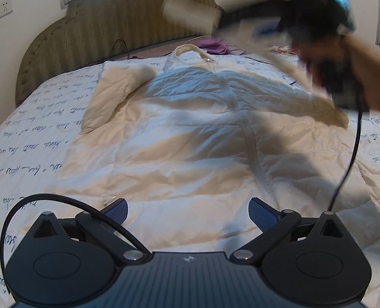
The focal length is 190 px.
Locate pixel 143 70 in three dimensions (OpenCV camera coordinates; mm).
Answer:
(-94, -169, 343)

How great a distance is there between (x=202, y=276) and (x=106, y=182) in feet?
0.638

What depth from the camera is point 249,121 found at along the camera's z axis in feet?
0.896

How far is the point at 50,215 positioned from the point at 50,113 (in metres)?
0.442

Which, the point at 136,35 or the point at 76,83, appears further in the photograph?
the point at 136,35

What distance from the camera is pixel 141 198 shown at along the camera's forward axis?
0.652ft

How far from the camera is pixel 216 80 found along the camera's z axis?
34.3 cm

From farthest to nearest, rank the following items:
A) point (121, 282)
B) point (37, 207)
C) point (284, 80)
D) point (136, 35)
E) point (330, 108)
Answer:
point (136, 35)
point (284, 80)
point (330, 108)
point (37, 207)
point (121, 282)

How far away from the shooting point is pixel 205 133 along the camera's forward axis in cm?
25.7

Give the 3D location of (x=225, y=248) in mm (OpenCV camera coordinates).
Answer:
(34, 87, 156)

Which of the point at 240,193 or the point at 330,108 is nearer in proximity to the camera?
the point at 240,193

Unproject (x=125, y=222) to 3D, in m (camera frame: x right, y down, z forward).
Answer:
(-0.066, 0.071, 0.176)

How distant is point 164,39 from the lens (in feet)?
3.920

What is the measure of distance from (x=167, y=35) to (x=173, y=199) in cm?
136.6

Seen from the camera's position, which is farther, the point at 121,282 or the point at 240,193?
the point at 240,193

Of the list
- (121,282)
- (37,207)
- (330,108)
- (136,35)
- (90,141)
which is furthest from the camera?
(136,35)

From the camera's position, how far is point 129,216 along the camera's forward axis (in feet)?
0.596

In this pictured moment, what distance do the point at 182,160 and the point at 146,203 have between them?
73 mm

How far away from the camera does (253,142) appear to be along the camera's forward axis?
250 mm

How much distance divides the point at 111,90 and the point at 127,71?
0.172 feet

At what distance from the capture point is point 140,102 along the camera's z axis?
321mm

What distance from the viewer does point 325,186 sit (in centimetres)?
20.2

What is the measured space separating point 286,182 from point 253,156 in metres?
0.057
